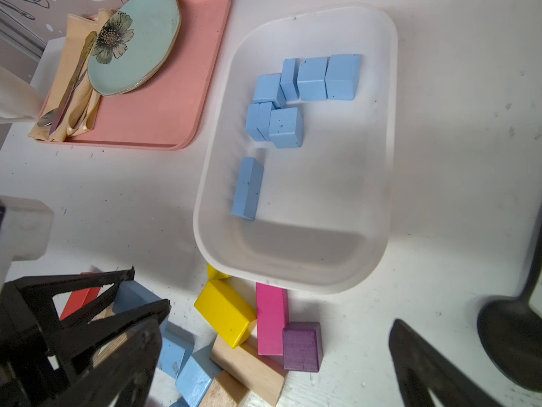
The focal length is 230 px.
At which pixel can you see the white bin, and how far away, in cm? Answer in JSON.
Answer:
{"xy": [390, 141], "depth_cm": 16.9}

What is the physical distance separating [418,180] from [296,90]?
159 mm

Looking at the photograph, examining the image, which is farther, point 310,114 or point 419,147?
point 310,114

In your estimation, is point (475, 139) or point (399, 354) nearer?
point (399, 354)

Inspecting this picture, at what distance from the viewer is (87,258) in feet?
1.104

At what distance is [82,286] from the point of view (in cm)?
20.4

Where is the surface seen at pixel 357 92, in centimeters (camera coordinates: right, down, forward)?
(9.7, -11.5, 25.3)

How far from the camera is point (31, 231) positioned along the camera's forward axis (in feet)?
0.439

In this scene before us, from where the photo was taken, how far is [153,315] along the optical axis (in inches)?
7.38

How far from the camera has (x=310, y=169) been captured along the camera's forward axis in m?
0.252

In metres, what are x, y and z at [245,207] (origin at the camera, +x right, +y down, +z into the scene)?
(-0.026, 0.004, 0.238)

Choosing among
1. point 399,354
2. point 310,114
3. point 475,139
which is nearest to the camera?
point 399,354

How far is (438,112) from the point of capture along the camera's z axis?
224 millimetres

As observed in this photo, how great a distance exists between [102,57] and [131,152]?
208 mm

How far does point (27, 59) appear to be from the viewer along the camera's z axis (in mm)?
577

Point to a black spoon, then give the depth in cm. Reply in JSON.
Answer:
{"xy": [522, 344], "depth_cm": 15.6}

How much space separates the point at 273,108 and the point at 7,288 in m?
0.265

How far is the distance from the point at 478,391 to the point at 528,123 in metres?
0.247

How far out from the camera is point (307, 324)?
0.212 m
